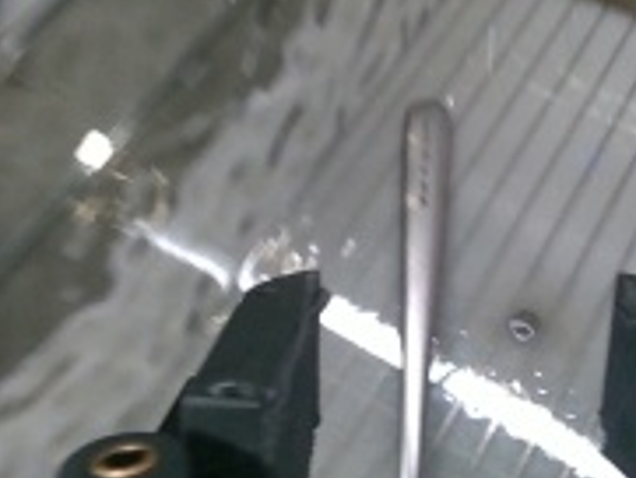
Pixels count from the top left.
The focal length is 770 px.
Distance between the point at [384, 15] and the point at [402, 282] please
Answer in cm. 7.8 centimetres
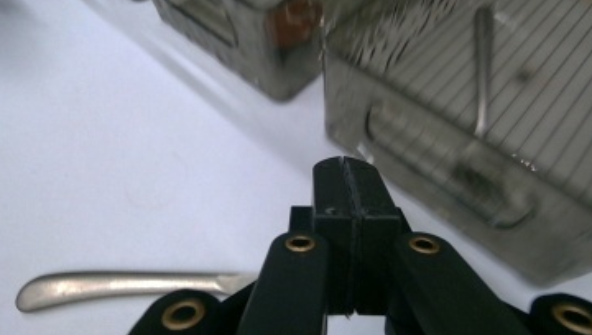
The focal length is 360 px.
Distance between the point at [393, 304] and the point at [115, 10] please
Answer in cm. 33.9 centimetres
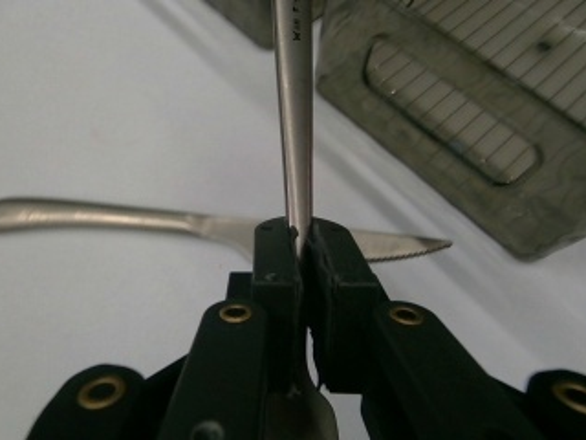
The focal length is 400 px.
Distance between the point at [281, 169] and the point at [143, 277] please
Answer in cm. 8.8 centimetres
